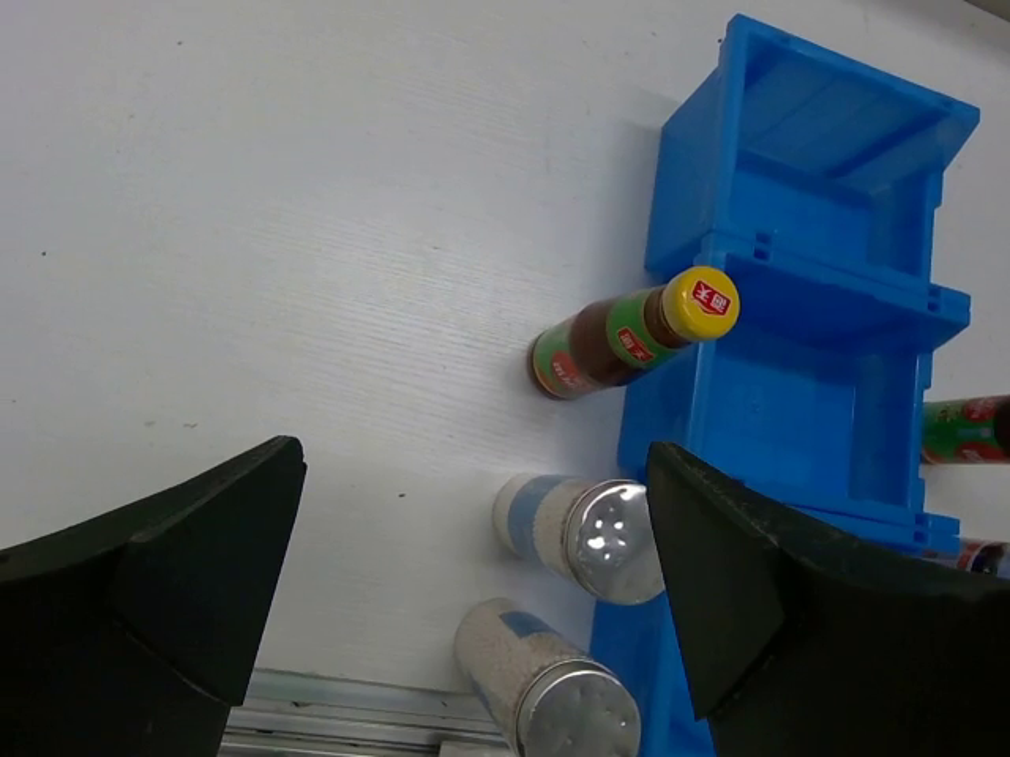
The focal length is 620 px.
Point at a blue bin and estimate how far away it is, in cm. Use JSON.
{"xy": [805, 158], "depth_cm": 50.8}
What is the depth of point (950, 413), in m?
0.484
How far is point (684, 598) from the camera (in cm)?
11.9
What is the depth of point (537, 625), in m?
0.355
